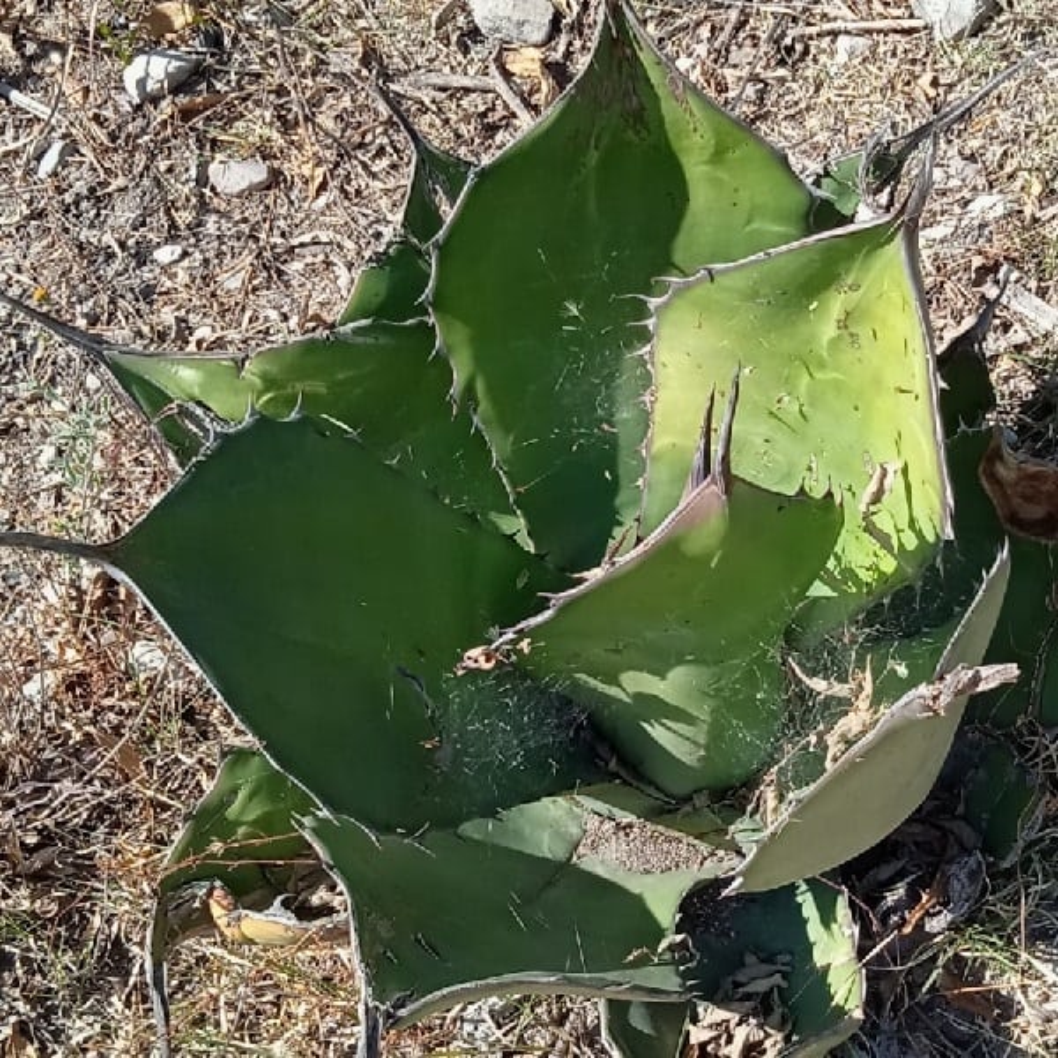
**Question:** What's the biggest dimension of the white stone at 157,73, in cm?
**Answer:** 5.7 cm.

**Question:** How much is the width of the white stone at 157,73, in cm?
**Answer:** 3.3 cm.

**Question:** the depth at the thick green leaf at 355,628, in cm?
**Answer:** 108.3 cm.

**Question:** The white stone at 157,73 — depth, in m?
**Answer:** 1.693 m.

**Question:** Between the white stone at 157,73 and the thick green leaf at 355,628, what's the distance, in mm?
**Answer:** 744 mm.

